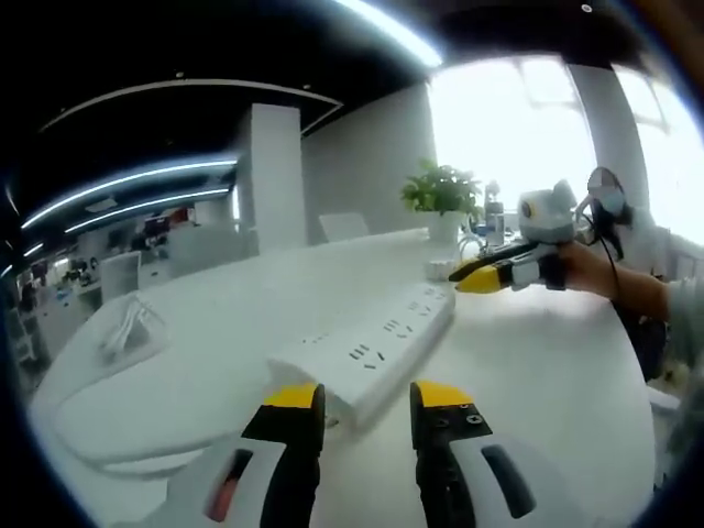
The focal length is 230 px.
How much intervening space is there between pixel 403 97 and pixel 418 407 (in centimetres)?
290.0

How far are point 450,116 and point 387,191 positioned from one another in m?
1.151

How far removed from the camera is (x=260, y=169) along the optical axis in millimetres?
2426

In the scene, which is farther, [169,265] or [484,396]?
[169,265]

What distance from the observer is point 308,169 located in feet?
10.592

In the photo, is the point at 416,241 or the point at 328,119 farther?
the point at 328,119

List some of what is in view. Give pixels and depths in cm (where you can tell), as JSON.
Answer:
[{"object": "green plant", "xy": [442, 189], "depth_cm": 85.8}, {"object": "white power strip", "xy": [369, 347]}]

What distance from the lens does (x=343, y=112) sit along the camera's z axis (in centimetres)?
260.1

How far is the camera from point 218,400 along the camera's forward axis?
0.441ft

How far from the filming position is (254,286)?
1.415 ft

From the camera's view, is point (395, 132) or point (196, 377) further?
point (395, 132)

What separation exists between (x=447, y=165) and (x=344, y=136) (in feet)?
7.680

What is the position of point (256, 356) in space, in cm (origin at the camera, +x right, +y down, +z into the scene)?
(-9.9, 7.8, 19.7)

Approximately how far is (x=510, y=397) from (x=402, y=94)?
2910 millimetres

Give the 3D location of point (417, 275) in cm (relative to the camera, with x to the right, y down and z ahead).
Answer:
(10.7, 0.1, 43.1)

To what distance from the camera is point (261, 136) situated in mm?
2325

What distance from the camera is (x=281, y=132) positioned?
2488mm

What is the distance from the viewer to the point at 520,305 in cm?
25.6
